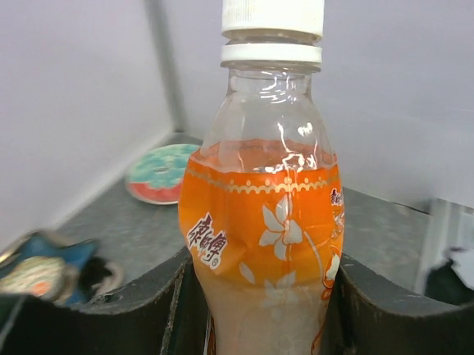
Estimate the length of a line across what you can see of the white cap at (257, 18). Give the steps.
True size ≈ 2.9 cm
Edges: (222, 18), (323, 18)
Size in pixels = 323 - 222 = 101 px
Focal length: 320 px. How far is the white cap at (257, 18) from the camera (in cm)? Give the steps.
Depth = focal length * true size / size in pixels = 320 * 2.9 / 101 = 9.2 cm
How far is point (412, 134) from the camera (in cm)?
66.8
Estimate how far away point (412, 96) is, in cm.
62.0
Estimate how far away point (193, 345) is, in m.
0.100
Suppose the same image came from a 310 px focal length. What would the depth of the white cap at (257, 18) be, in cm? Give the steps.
Depth = focal length * true size / size in pixels = 310 * 2.9 / 101 = 8.9 cm
